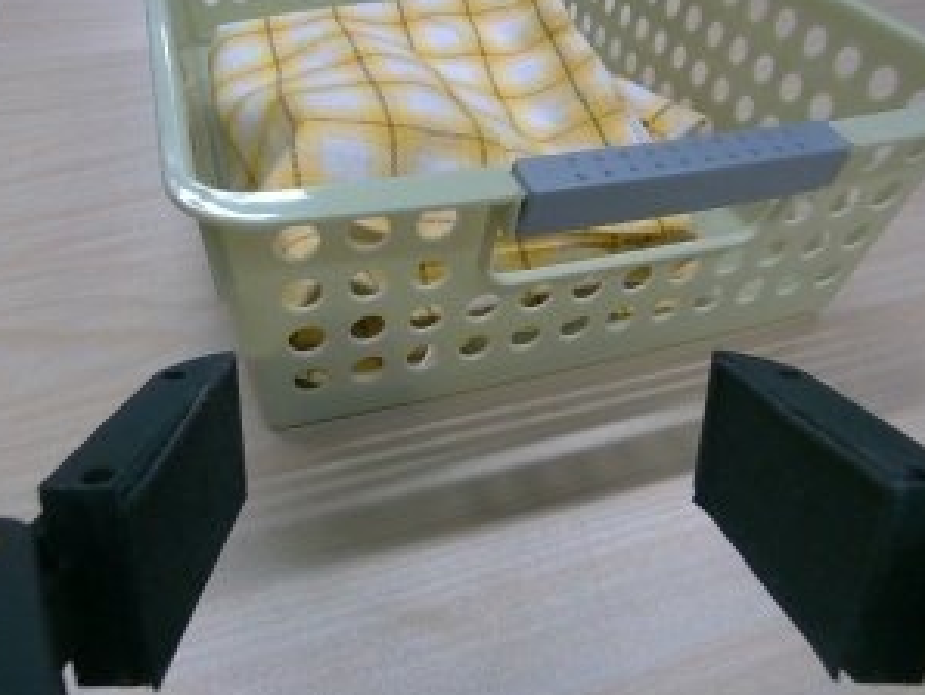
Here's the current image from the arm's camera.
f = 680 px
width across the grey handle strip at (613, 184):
0.6 inches
